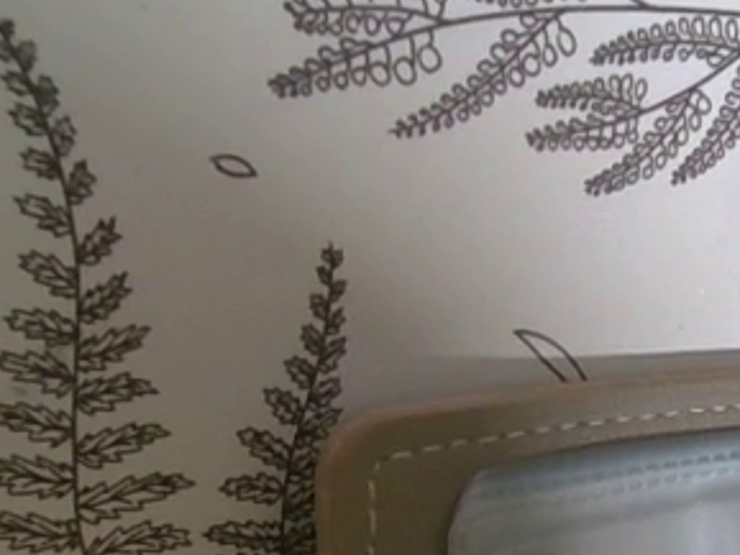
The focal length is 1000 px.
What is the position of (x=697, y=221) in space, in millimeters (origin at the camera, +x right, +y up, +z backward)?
(31, 5, -94)

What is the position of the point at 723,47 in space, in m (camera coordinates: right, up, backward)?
(0.032, 0.021, -0.092)

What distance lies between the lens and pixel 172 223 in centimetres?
7.6

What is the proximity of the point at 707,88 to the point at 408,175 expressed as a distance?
31mm

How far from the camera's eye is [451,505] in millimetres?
87

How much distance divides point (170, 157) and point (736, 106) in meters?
0.052

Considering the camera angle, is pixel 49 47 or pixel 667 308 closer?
pixel 49 47

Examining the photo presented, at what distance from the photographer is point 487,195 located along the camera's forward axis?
86 mm

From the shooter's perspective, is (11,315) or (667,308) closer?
(11,315)

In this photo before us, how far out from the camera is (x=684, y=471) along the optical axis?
96 mm

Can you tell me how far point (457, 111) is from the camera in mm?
83

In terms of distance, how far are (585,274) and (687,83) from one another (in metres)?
0.020

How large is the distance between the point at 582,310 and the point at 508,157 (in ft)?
0.053

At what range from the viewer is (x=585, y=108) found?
8.8 centimetres

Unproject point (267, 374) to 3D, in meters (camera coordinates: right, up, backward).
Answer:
(-0.008, -0.008, -0.081)

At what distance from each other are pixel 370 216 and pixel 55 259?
0.079ft

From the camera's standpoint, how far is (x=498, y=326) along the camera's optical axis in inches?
3.46

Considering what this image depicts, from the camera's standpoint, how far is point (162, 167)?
0.076 metres

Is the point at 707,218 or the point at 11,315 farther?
the point at 707,218

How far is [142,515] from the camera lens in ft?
0.258

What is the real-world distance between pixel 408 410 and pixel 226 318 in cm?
1.8
